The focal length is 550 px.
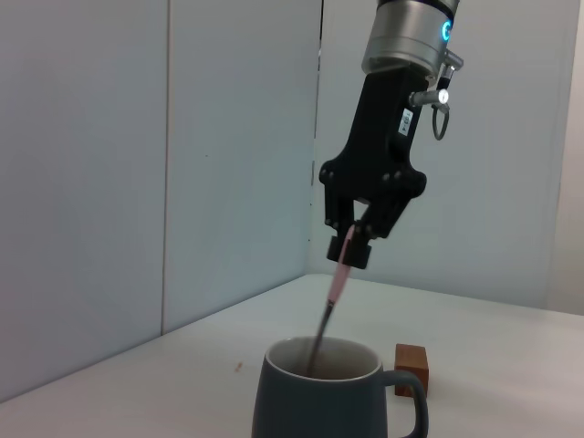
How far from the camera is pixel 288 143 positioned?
89.2cm

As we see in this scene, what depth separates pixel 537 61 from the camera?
0.844m

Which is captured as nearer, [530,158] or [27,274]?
[27,274]

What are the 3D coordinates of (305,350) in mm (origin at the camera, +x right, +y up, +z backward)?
(13, -90, -386)

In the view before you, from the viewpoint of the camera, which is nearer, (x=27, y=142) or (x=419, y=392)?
(x=419, y=392)

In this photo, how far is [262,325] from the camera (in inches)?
27.72

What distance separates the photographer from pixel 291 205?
3.036ft

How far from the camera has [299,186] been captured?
947 millimetres

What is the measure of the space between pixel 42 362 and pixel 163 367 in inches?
4.48

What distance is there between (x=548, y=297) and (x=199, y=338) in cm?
59.4

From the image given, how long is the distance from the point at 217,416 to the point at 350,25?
0.706 metres

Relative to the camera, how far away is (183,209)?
26.08 inches

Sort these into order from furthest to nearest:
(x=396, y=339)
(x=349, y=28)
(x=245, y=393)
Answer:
(x=349, y=28) > (x=396, y=339) > (x=245, y=393)

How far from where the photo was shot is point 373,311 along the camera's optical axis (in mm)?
791

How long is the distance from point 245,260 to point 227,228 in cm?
7.3

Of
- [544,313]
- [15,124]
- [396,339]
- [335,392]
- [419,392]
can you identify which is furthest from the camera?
[544,313]

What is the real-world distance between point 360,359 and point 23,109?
0.335 metres

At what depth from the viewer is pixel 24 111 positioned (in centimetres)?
46.1

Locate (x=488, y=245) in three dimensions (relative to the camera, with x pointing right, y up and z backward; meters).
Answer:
(0.324, -0.038, -0.895)

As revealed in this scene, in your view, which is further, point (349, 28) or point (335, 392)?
point (349, 28)

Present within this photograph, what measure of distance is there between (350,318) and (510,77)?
1.472 ft

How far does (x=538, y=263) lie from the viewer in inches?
34.27

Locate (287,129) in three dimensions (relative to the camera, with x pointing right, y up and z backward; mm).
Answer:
(3, 147, -884)
